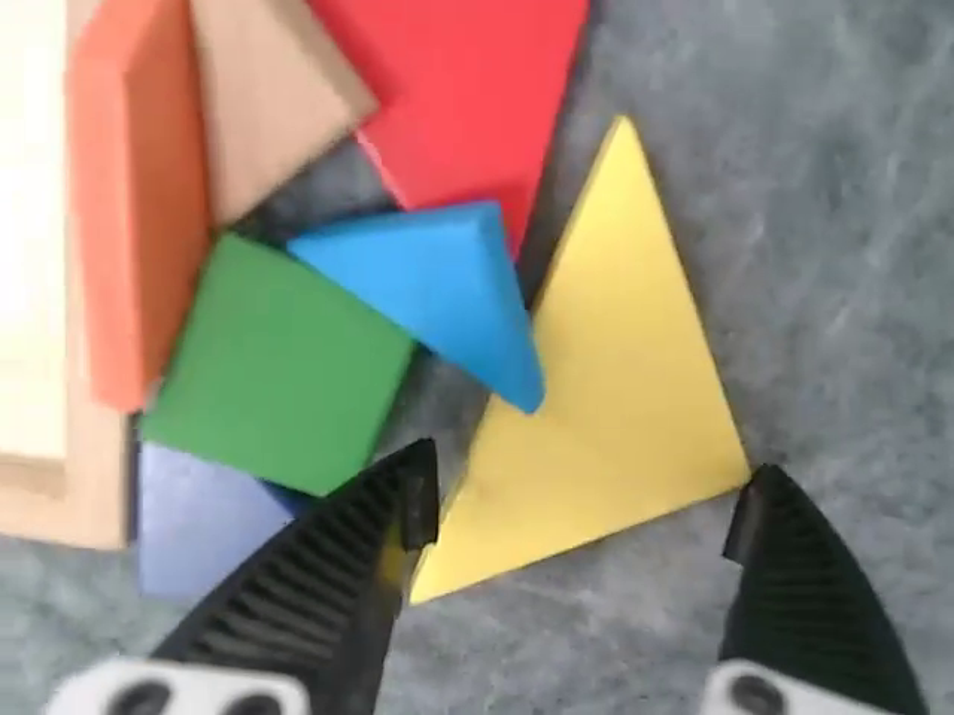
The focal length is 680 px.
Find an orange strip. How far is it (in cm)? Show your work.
Location: (127, 195)
Edge pixels: (72, 210), (210, 199)
Apparent span = sqrt((210 - 72)^2 + (210 - 199)^2) = 138 px
Actual span ≈ 2.0 cm
Depth = focal length * actual span / apparent span = 680 * 2.0 / 138 = 9.9 cm
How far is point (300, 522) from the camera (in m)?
0.099
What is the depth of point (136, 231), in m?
0.093
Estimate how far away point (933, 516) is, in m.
0.132
